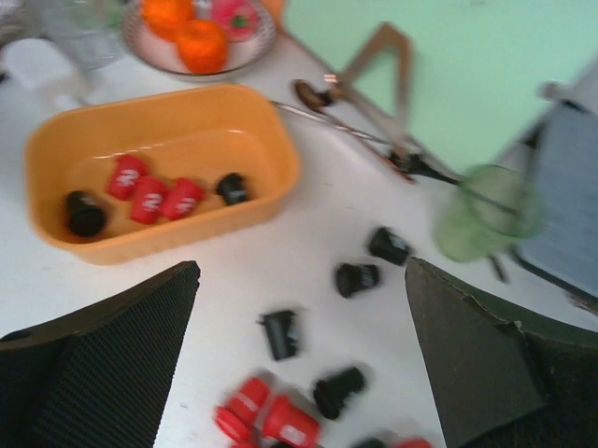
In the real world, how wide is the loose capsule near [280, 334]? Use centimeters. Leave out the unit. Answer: 3.0
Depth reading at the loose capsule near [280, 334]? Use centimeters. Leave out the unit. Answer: 32.2
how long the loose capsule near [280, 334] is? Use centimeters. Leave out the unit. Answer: 4.2
